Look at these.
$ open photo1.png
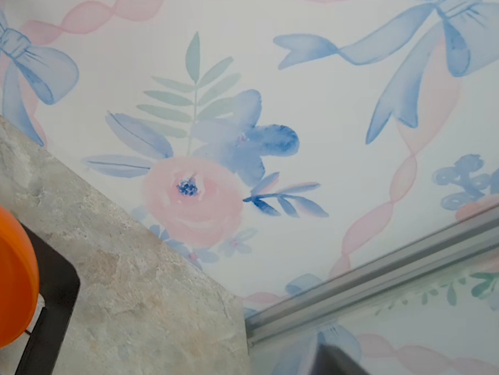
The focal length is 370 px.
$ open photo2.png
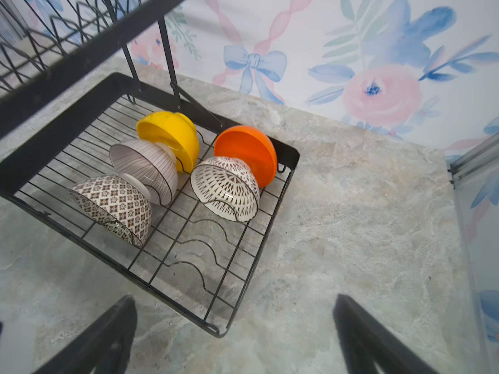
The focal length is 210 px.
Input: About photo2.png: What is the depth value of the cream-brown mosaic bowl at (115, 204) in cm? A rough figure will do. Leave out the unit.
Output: 24
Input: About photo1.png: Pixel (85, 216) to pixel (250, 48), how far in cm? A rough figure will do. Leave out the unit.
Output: 25
